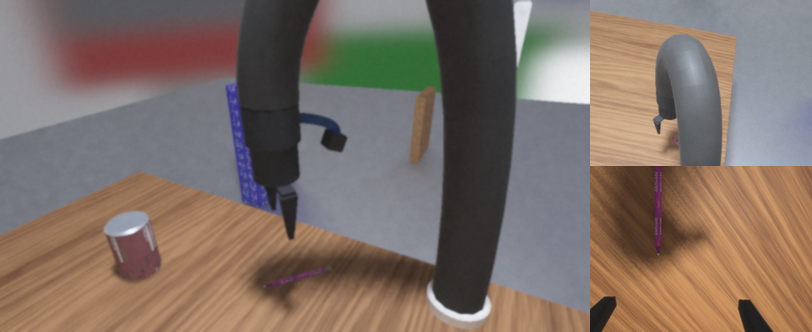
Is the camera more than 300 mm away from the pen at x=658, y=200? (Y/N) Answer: N
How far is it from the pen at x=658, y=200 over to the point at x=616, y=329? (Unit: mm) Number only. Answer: 219
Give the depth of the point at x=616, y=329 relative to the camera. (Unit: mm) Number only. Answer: 321
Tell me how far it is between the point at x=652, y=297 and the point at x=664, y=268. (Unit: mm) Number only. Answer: 53
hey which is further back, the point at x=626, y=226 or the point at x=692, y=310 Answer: point at x=692, y=310
